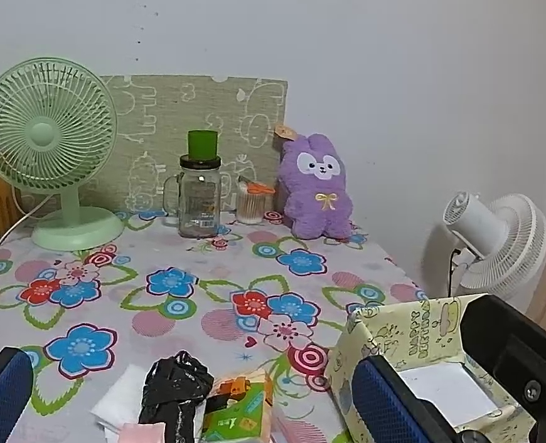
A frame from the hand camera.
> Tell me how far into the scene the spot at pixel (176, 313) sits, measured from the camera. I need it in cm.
Roughly 46.9 cm from the viewpoint.
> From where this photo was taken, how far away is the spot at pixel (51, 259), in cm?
55.0 cm, roughly.
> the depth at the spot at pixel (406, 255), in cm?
Its depth is about 101.1 cm.
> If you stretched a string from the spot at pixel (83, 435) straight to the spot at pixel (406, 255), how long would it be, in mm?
912 mm or so.
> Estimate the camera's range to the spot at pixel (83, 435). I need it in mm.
Depth: 274 mm.
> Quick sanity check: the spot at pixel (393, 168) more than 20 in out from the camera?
Yes.
